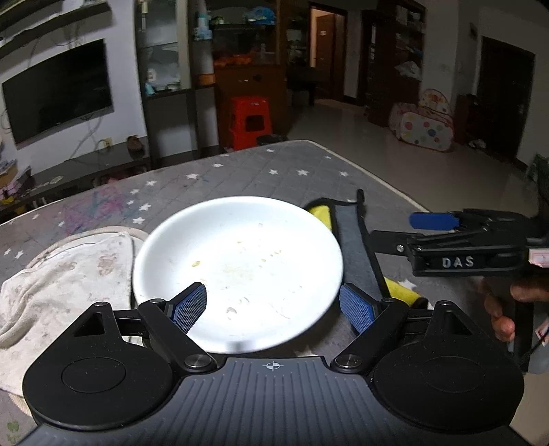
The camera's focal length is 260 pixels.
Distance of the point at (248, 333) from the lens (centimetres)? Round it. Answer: 23
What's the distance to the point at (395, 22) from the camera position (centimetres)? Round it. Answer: 265
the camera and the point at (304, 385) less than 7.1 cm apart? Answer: yes
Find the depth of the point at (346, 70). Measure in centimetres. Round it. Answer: 423
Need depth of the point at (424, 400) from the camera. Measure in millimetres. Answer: 40
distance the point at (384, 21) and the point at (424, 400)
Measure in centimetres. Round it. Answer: 462
